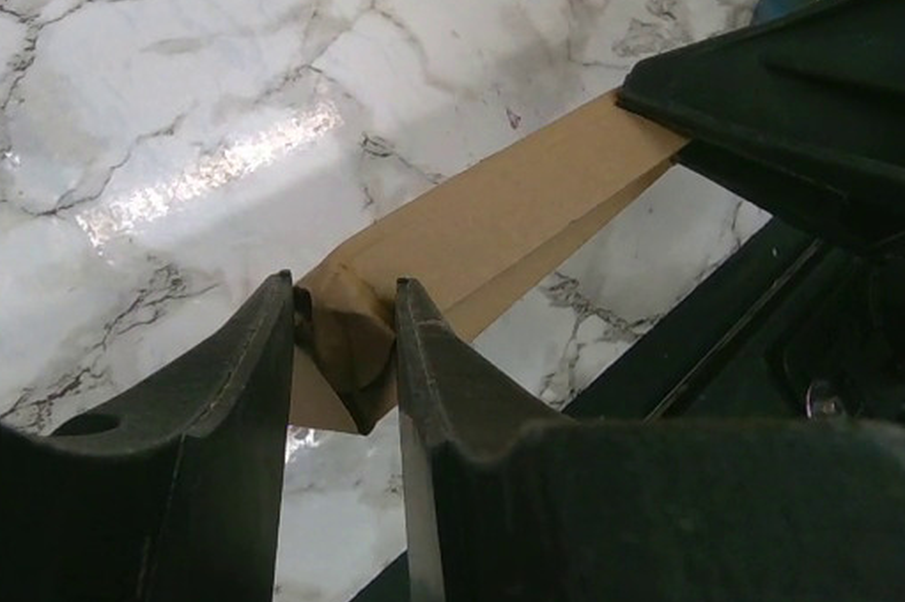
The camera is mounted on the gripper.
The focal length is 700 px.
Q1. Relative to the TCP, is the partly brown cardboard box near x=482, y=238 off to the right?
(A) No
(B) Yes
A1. B

